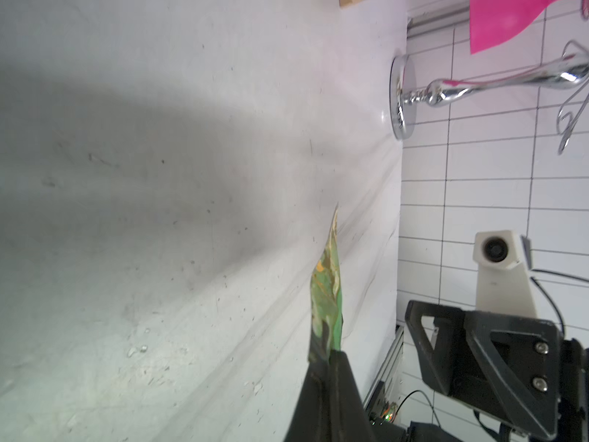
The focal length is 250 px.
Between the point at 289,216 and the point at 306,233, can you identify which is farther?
the point at 306,233

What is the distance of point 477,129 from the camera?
0.52m

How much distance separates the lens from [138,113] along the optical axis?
12.3 centimetres

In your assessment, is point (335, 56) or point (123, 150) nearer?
point (123, 150)

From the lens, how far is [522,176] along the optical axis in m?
0.47

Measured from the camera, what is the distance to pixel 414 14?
1.793 ft

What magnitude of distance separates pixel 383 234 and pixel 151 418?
1.364 ft

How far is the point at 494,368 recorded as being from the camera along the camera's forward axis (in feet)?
0.42

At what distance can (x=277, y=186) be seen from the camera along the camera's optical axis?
0.20 metres

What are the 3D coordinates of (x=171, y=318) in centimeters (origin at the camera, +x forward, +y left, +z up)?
(14.1, 6.5, -4.9)

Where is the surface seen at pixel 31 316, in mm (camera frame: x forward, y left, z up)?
(100, 93, -32)

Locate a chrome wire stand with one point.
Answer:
(493, 84)

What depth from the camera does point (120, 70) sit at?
0.12 m

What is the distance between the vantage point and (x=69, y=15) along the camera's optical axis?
4.07 inches

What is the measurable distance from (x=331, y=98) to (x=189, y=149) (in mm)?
182

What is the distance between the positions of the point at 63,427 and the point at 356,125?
344mm

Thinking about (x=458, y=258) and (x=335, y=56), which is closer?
(x=335, y=56)

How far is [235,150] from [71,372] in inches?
4.98
